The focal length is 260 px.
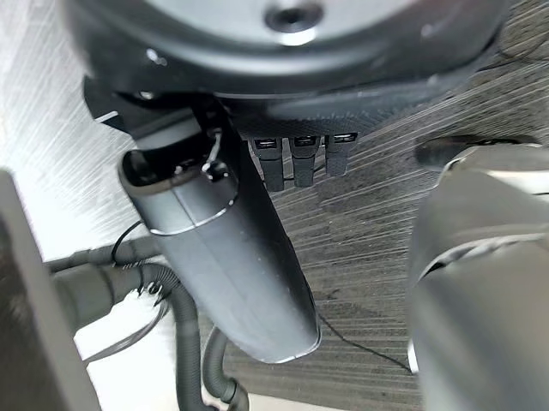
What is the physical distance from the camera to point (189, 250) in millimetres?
62

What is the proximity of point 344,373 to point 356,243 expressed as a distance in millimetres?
427

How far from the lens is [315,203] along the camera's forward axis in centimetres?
69.6

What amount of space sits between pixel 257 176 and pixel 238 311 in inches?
1.48

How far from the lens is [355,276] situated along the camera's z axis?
2.263 feet

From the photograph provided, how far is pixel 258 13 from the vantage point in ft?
0.12

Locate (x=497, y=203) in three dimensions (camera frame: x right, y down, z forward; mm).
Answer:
(154, -7, 176)

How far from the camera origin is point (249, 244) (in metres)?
0.07

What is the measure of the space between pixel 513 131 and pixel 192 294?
624 millimetres

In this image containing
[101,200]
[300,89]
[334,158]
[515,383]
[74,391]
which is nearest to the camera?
[300,89]

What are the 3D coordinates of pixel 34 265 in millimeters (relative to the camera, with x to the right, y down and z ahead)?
(-224, 50, 247)

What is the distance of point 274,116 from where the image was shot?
0.200ft

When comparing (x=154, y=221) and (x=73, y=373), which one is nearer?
(x=154, y=221)

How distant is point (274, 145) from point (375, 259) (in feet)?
1.96

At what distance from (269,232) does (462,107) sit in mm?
588

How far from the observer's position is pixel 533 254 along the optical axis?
13.0cm

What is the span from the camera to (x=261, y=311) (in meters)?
0.07

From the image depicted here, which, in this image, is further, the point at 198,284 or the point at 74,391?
the point at 74,391

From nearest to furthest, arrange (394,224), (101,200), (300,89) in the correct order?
1. (300,89)
2. (394,224)
3. (101,200)

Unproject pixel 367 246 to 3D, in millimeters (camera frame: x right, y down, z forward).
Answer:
(240, 82, 651)

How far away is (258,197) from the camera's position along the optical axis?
6.7 centimetres

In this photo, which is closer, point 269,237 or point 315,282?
point 269,237

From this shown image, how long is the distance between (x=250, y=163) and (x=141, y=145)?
24mm
